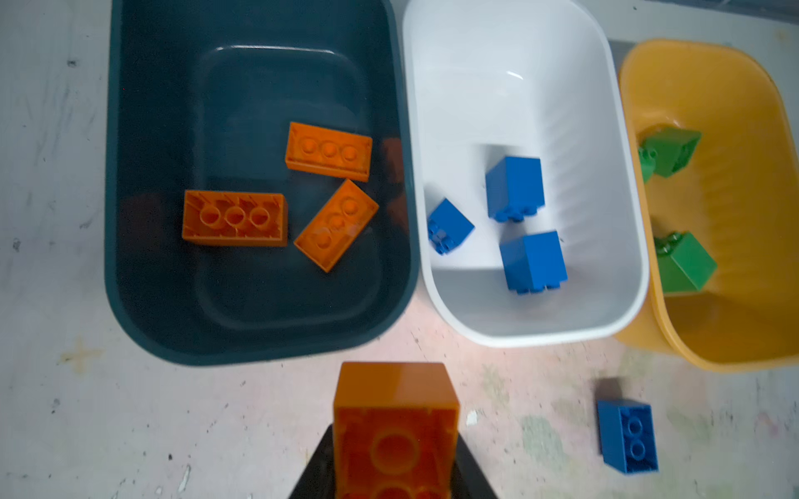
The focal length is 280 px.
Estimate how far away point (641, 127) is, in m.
0.290
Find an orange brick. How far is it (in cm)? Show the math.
Location: (395, 432)
Edges: (333, 430), (457, 430)
Span in pixels = 457 − 333 = 124 px
Actual span ≈ 3.1 cm
Depth = focal length × actual span / span in pixels = 280 × 3.1 / 124 = 7.0 cm
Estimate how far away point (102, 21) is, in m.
0.218
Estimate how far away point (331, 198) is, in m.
0.214
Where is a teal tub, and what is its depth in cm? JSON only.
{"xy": [130, 281], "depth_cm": 14.7}
